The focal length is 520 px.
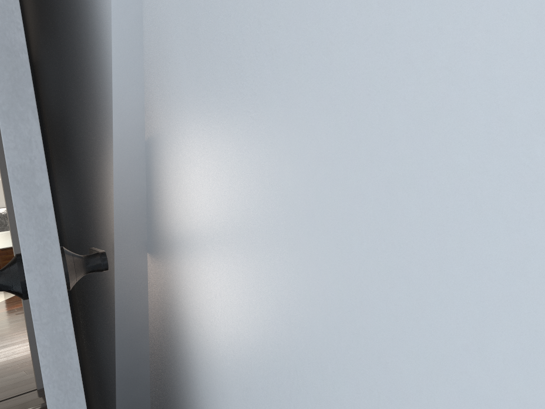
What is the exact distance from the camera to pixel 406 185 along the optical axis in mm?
251

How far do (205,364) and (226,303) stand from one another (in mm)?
156

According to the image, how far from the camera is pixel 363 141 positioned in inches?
11.0

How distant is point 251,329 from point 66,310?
0.90 feet

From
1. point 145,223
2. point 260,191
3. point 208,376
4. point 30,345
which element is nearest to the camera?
point 260,191

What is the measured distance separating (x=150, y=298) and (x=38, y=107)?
0.80m

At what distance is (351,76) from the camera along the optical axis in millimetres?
282

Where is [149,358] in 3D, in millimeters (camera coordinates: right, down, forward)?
(-244, 307, 1071)

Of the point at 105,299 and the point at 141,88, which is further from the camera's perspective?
the point at 105,299

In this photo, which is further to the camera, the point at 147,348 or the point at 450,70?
the point at 147,348

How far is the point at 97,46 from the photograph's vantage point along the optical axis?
2.52 ft

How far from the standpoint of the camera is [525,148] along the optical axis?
18 centimetres

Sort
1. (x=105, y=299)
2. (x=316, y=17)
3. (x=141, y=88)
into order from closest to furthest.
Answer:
1. (x=316, y=17)
2. (x=141, y=88)
3. (x=105, y=299)

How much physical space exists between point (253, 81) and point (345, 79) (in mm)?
132

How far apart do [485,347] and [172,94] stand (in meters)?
0.49

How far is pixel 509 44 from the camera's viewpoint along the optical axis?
7.3 inches

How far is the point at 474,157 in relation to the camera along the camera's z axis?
0.68 ft

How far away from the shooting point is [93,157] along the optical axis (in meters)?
0.92

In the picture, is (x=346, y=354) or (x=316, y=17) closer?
(x=316, y=17)

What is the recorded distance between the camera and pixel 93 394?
4.54 ft

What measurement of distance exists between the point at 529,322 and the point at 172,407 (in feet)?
2.74

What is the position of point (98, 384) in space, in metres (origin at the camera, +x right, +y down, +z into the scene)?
(-0.41, 0.42, 1.27)

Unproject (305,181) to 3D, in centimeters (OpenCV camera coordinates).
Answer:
(2, -2, 35)
